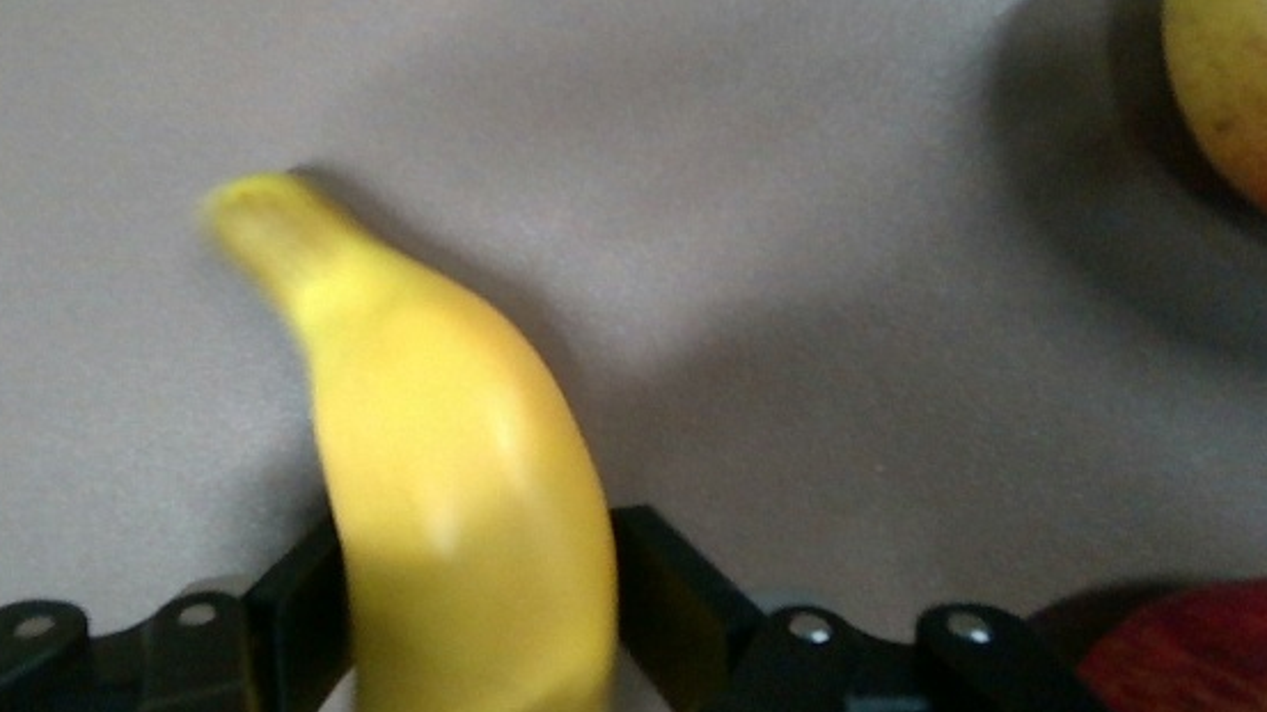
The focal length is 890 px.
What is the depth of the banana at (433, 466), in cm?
12.6
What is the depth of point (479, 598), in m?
0.116
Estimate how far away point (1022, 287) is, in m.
0.139
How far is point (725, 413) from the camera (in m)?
0.144
